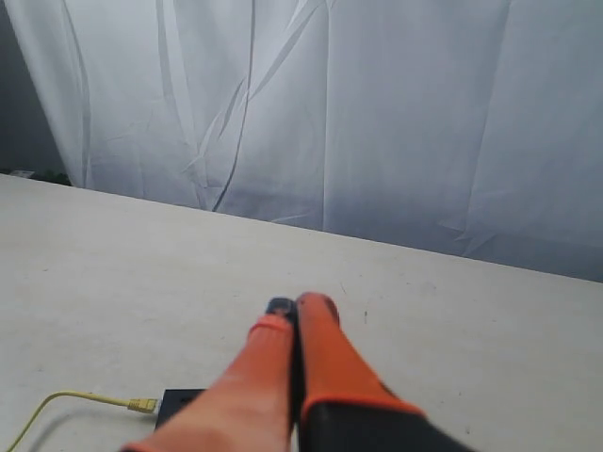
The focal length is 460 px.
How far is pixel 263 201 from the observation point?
88.7 cm

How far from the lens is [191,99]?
0.835 m

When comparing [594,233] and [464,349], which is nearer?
[464,349]

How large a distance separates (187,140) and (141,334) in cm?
42.1

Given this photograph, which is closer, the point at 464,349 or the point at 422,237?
the point at 464,349

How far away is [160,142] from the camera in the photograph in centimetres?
90.9

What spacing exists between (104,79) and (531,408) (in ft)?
2.797

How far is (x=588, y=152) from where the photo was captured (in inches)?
25.64

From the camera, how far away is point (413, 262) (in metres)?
0.712

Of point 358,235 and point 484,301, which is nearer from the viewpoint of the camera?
point 484,301

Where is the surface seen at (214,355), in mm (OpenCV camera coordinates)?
(-100, 174, 544)

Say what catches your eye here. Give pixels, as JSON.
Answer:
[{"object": "box", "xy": [180, 406]}]

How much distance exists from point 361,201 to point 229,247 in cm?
24.2

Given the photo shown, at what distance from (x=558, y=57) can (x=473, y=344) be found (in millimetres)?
384

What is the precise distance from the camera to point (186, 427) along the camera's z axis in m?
0.063

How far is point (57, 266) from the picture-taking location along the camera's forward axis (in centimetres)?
68.5

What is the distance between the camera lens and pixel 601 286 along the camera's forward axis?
664 mm

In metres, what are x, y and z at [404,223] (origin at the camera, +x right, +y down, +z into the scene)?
(0.180, 0.029, 0.801)
